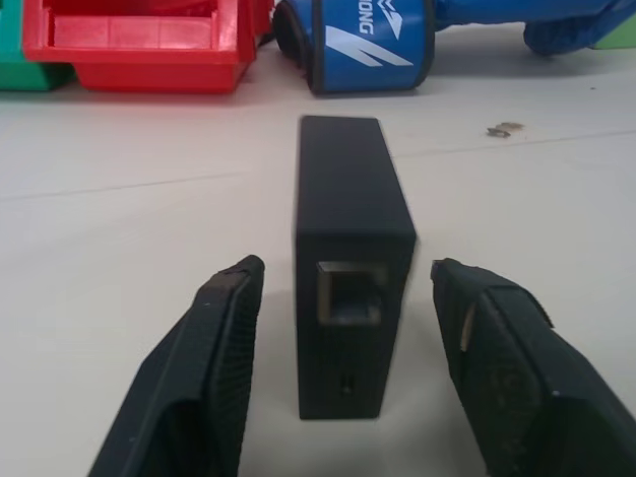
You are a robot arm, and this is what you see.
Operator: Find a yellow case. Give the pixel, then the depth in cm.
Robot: No yellow case in view, so I can't say.
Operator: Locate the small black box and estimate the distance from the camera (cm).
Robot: (348, 276), 7.8 cm
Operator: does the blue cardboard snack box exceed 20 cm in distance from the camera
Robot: There isn't a blue cardboard snack box in this view.
